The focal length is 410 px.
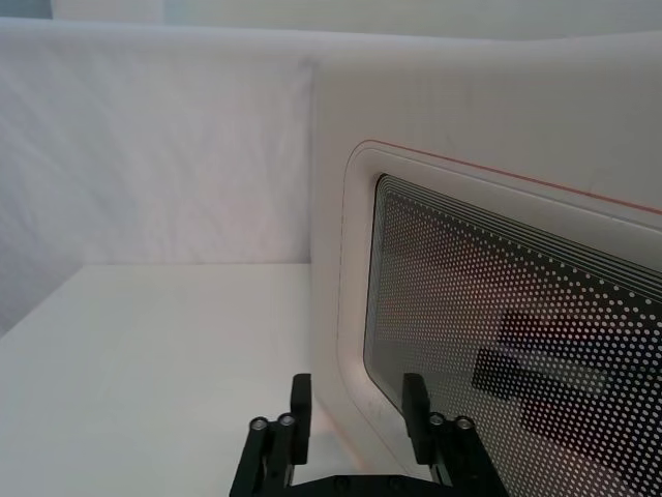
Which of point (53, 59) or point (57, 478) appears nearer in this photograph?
point (57, 478)

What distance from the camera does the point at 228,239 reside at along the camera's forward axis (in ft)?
1.825

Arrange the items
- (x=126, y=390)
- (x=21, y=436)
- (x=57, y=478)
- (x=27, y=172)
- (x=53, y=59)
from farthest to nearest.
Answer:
(x=27, y=172)
(x=53, y=59)
(x=126, y=390)
(x=21, y=436)
(x=57, y=478)

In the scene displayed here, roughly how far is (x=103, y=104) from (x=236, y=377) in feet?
1.143

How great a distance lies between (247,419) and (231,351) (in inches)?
3.53

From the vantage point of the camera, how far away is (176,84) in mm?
468

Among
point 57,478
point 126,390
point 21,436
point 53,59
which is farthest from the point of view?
point 53,59

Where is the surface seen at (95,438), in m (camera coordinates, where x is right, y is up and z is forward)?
(-0.170, -0.135, 0.288)

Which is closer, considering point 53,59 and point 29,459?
point 29,459

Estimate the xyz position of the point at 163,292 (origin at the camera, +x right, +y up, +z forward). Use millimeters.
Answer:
(-201, -52, 482)

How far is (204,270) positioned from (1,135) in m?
0.274

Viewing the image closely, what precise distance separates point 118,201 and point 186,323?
0.201 m

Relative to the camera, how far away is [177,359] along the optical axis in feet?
1.224

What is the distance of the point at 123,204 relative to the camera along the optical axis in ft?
1.695

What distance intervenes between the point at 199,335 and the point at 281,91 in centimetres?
29.5

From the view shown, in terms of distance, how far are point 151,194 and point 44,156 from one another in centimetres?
12.4

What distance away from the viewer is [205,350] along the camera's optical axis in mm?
388

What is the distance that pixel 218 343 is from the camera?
39.9 cm

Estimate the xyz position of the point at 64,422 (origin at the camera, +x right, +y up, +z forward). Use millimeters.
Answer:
(-199, -128, 299)

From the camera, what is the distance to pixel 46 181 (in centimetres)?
49.3

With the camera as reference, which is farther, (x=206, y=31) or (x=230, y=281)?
(x=230, y=281)

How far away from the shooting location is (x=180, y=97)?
0.475 metres

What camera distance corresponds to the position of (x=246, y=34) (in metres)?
0.464
